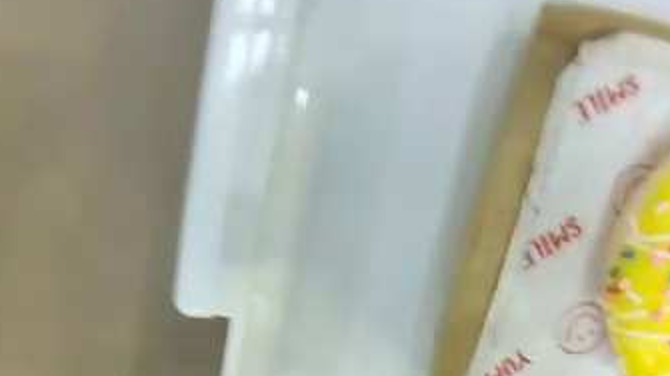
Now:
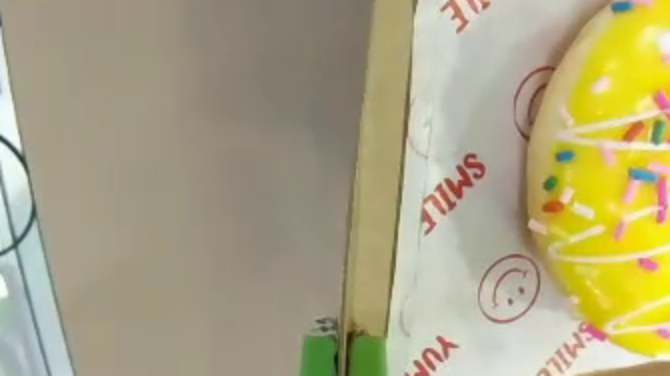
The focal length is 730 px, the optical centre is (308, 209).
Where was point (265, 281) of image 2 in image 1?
out of view
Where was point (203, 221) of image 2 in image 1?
out of view
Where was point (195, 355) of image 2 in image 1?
out of view
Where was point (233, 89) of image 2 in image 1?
out of view
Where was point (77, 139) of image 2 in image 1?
out of view
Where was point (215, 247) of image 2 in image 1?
out of view
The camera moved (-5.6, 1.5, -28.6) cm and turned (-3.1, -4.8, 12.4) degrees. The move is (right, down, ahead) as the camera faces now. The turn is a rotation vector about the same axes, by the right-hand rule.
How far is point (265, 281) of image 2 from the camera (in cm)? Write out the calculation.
Match in image 1: out of view, so can't triangulate
Depth ~ 52.7 cm
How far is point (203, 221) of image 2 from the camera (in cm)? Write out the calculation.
Match in image 1: out of view, so can't triangulate
Depth ~ 51.0 cm
